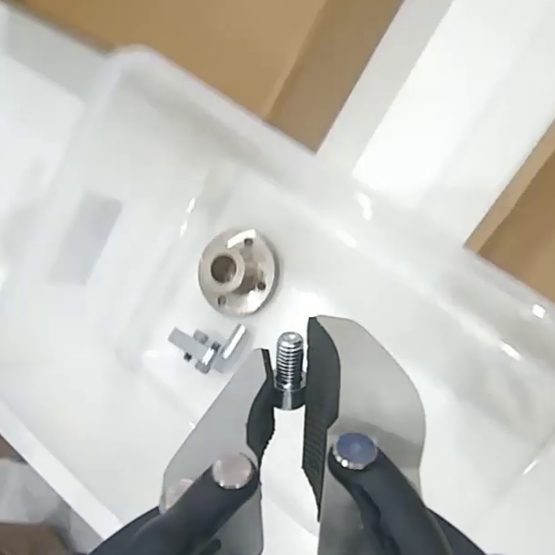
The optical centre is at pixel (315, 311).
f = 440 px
Input: Compute the position of the small angled bracket relative to the camera in metres. Axis convention: x right, y down, z forward.
Output: -0.067, 0.017, 0.286
Input: Identify the small threaded bolt and give its position relative to the camera as x, y, z in metres, using the axes x right, y down, z forward.
Output: -0.005, 0.013, 0.116
Input: Roughly where is the round metal flange relative to the camera, in metres? Use x right, y down, z forward for the axes and give x, y, z.
Output: -0.044, -0.033, 0.269
